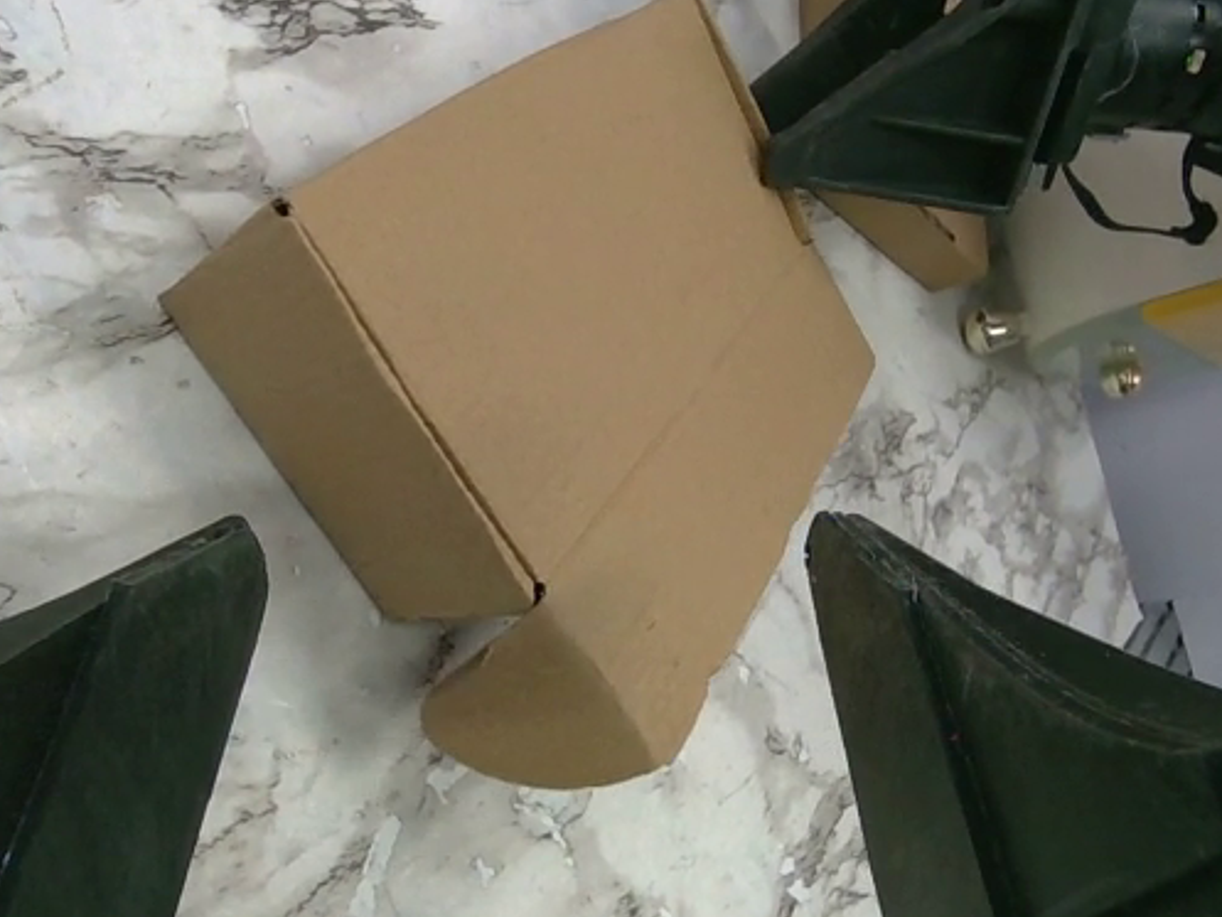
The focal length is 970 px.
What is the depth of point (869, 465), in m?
0.432
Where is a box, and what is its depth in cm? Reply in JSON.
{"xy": [549, 360], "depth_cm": 21.2}
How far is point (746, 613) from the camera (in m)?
0.244
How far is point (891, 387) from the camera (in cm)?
46.3
